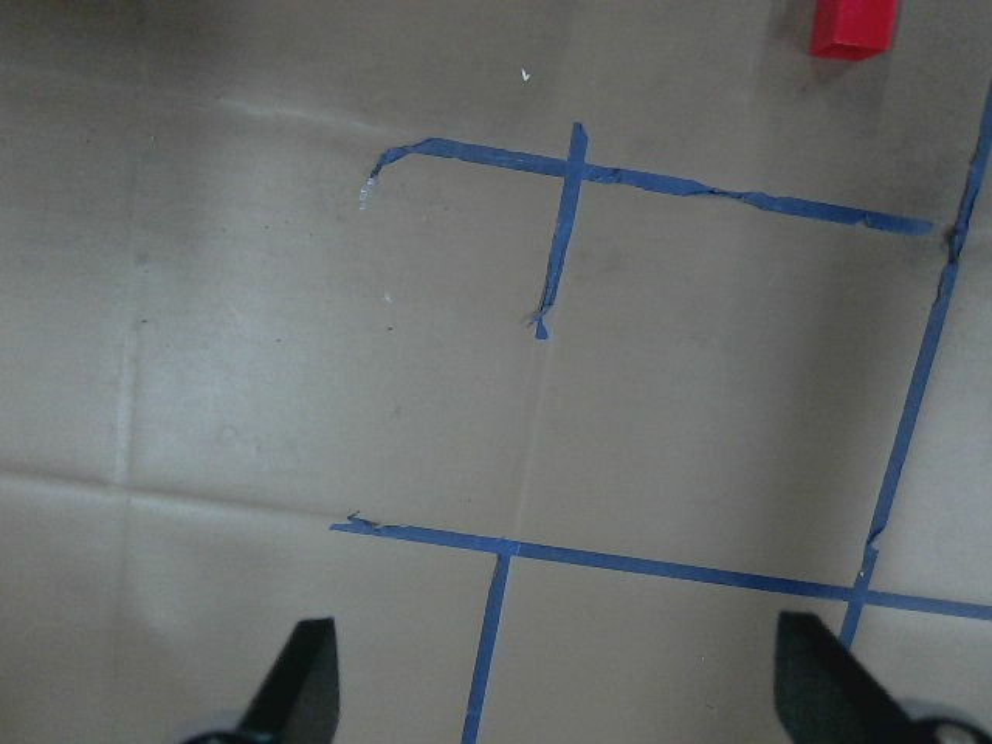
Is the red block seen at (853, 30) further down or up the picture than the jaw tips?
up
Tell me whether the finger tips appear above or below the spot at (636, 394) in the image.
below
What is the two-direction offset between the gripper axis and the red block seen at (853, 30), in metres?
0.175 m right / 0.213 m up
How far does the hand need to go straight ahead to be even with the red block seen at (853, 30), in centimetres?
24.6 cm
